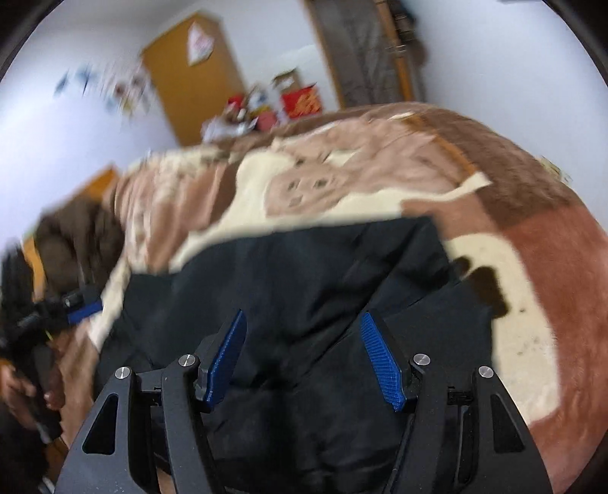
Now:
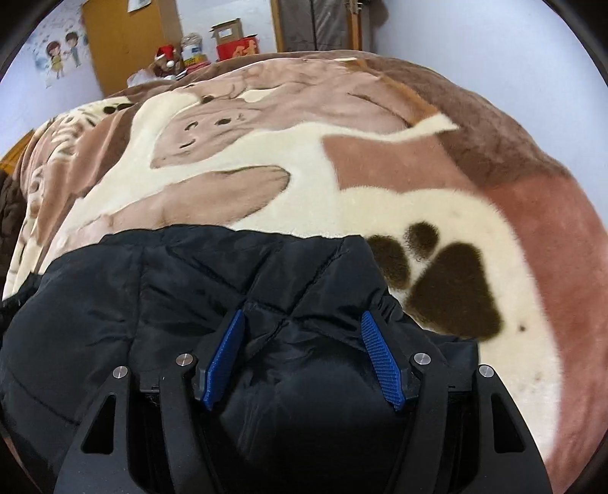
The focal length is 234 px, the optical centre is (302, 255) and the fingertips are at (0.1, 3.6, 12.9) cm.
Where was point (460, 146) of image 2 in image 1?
[491, 198]
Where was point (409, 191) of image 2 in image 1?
[455, 237]
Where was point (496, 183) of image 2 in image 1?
[511, 223]
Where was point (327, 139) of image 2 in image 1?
[404, 203]
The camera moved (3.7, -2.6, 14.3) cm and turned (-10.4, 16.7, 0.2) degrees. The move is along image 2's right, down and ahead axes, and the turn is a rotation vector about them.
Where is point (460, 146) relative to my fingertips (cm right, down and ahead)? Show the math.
Match in image 1: (491, 198)
Lens distortion: too large to triangulate
Estimated depth ≈ 21.4 cm
Right of the camera ≈ 19.2 cm
Down from the camera ≈ -13.2 cm
Offset = (right, down, depth) - fingertips = (19.2, -13.2, 21.4) - (0.1, 3.6, 12.9) = (19.1, -16.8, 8.5) cm
Between the fingers? no
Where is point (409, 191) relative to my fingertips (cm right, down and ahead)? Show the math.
Match in image 1: (455, 237)
Lens distortion: too large to triangulate
Estimated depth ≈ 19.4 cm
Right of the camera ≈ 9.9 cm
Down from the camera ≈ -5.8 cm
Offset = (right, down, depth) - fingertips = (9.9, -5.8, 19.4) - (0.1, 3.6, 12.9) = (9.8, -9.4, 6.5) cm
Between the fingers? no
